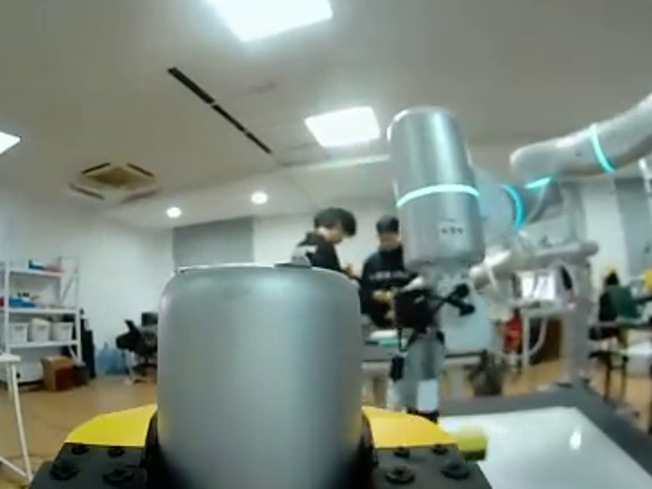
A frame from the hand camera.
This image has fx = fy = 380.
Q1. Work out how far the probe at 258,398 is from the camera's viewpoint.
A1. about 0.2 ft

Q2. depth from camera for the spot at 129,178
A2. about 13.3 ft

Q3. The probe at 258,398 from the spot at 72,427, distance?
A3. about 10.8 ft

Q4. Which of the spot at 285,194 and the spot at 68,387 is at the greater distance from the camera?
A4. the spot at 285,194

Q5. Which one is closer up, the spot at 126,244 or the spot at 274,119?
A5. the spot at 274,119

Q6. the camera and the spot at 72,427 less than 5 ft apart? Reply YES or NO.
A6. NO

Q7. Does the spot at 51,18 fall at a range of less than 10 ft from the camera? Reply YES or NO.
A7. YES

